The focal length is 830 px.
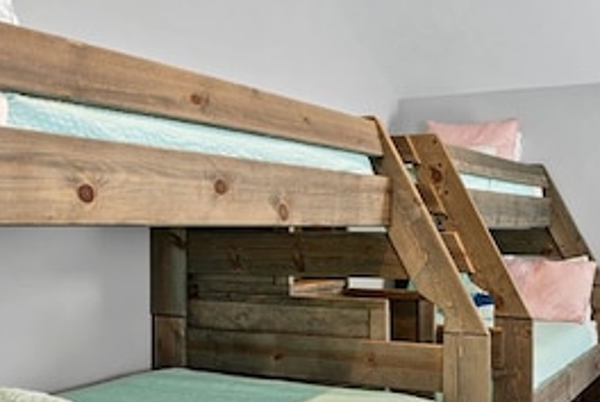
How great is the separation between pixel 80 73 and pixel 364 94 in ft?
12.0

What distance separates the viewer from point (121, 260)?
11.0 feet

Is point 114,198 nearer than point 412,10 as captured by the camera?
Yes

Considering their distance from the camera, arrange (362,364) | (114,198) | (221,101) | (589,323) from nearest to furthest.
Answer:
(114,198) < (221,101) < (362,364) < (589,323)

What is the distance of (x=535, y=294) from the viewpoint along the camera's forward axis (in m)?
4.49

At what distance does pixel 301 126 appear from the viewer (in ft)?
7.14

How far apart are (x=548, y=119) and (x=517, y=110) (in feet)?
0.69

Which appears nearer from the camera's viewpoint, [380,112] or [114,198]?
[114,198]

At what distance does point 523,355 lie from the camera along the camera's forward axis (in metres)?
3.12

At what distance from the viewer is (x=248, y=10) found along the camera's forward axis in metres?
4.00

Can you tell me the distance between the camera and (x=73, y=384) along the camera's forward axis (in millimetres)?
3120

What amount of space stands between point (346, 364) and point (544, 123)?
276cm

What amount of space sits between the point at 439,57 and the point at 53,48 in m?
3.92

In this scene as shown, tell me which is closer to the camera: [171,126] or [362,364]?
[171,126]

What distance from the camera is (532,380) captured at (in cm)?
317

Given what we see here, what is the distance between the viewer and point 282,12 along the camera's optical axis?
4.24 m

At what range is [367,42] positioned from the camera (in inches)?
199

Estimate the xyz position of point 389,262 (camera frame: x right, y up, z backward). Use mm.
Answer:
(312, -212, -2853)

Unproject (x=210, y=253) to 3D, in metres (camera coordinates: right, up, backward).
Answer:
(-0.34, -0.21, -3.29)

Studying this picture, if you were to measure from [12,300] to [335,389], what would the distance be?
1.14 meters

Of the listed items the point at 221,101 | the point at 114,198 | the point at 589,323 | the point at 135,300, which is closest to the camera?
the point at 114,198

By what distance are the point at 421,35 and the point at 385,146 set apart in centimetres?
254

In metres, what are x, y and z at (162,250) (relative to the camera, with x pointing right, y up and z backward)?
(-0.54, -0.20, -3.39)
